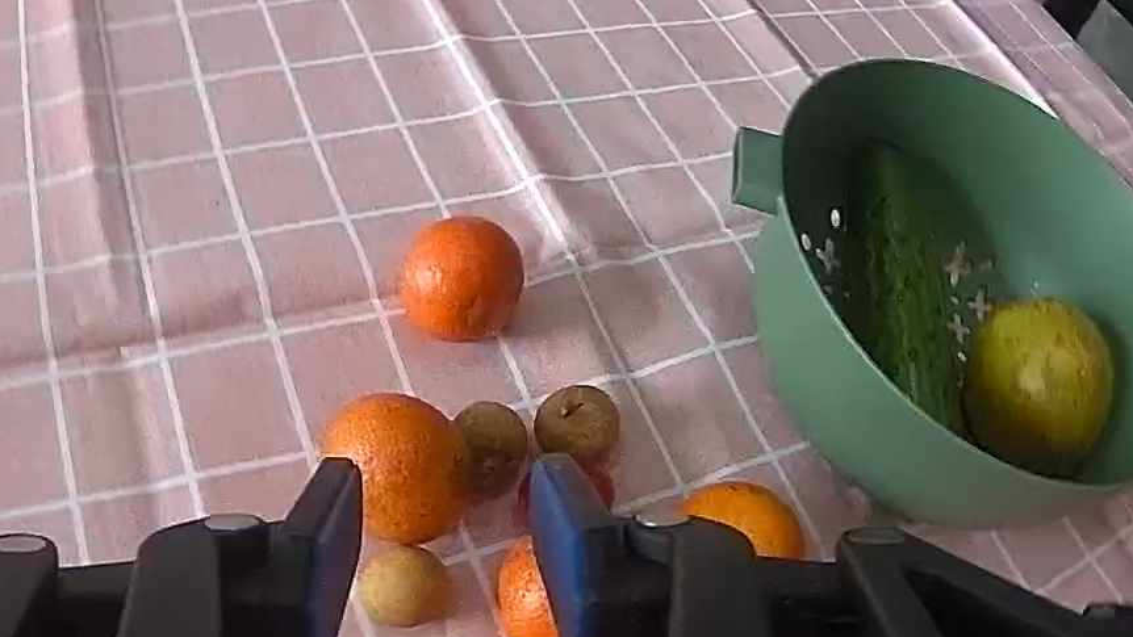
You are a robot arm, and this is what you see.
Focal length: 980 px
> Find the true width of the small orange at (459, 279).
Somewhere near 4 centimetres.
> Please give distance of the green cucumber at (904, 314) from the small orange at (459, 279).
roughly 16 centimetres
